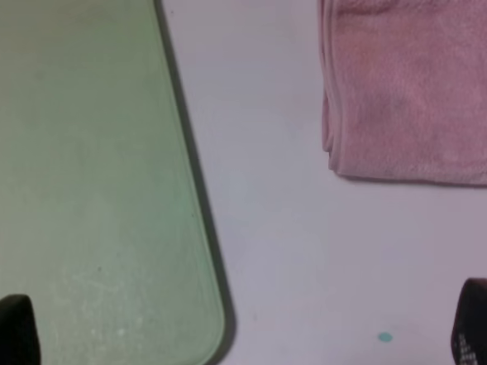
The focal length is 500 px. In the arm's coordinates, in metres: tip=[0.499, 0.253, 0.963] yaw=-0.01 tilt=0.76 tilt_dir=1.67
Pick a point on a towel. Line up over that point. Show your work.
Towel: pixel (405, 61)
Going straight down, the gripper lands at: (269, 362)
Offset right in the image ≈ 0.102 m
Offset up in the image ≈ 0.191 m
Image right, in the arm's axes = (cos(yaw), sin(yaw)) = (cos(-0.01), sin(-0.01)) = (1.000, -0.010)
Image up, in the arm's axes = (-sin(yaw), cos(yaw)) = (0.010, 1.000)
Move = offset right · image right + offset up · image up = 0.102 · (1.000, -0.010) + 0.191 · (0.010, 1.000) = (0.104, 0.190) m
Target = tip + move = (0.499, 0.253) + (0.104, 0.190) = (0.603, 0.443) m
Length of the move = √(0.104² + 0.190²) = 0.217 m
Lined up before the move (within 0.02 m)? 0.217 ≥ 0.02, so no
